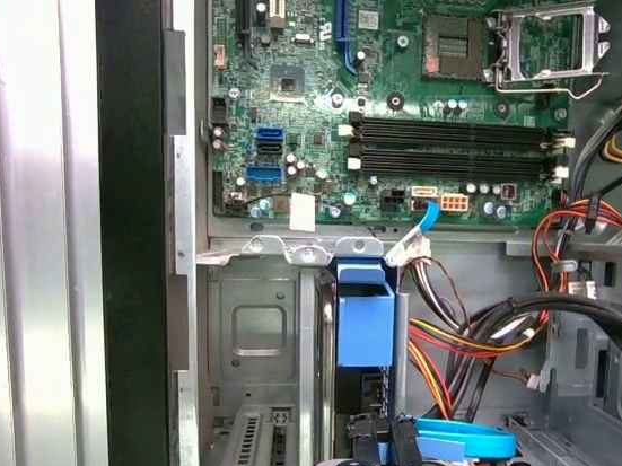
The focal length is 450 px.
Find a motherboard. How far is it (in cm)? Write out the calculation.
Location: (361, 106)
Edges: (210, 113), (567, 113)
Span in pixels = 567 − 210 = 357 px
Actual span ≈ 24.2 cm
Distance = focal length × actual span ÷ span in pixels = 450 × 24.2 ÷ 357 = 30.5 cm
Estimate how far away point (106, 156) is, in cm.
13.3
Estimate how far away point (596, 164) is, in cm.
33.0
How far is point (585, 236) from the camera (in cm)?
29.5
